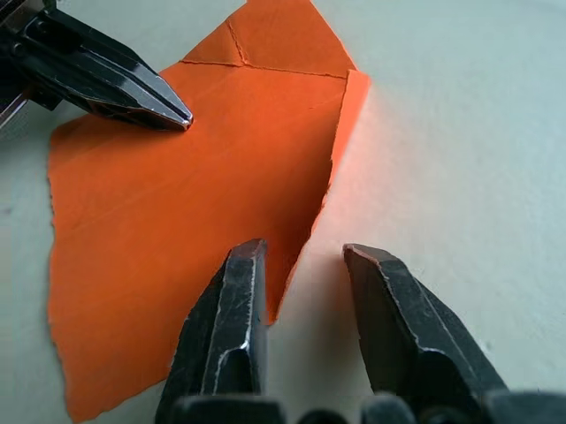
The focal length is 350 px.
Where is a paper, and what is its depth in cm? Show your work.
Location: (152, 207)
Edges: (49, 302), (366, 91)
Apparent span = sqrt((366 - 49)^2 + (302 - 91)^2) = 381 px
Physical span: about 14.2 cm
Depth = focal length * physical span / apparent span = 350 * 14.2 / 381 = 13.0 cm
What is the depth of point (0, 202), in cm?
16.0
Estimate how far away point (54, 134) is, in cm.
17.3
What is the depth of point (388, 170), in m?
0.12
